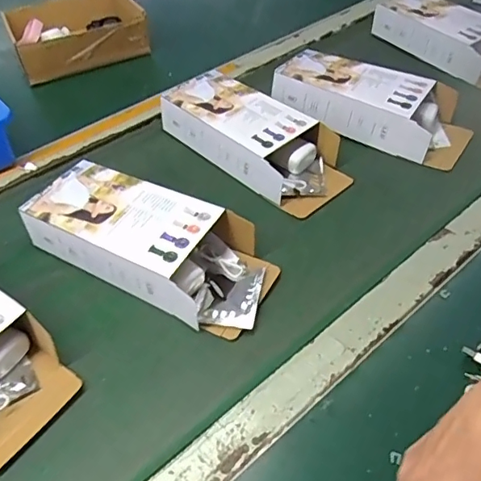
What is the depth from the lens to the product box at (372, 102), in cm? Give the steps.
Opposite edges: (274, 73), (472, 136)
True span parallel to the image plane ≈ 27.6 cm
Span in pixels = √((472 - 274)² + (136 - 73)²) = 208 px
Focal length ≈ 500 px
Distance from the camera = focal length · true span / span in pixels = 500 · 27.6 / 208 = 66.3 cm
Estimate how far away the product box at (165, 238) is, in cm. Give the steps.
Opposite edges: (23, 203), (254, 324)
True span parallel to the image plane ≈ 26.5 cm
Span in pixels = √((254 - 23)² + (324 - 203)²) = 261 px
Distance from the camera = focal length · true span / span in pixels = 500 · 26.5 / 261 = 50.8 cm
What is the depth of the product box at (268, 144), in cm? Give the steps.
Opposite edges: (176, 86), (340, 193)
True span parallel to the image plane ≈ 24.6 cm
Span in pixels = √((340 - 176)² + (193 - 86)²) = 196 px
Distance from the camera = focal length · true span / span in pixels = 500 · 24.6 / 196 = 62.8 cm
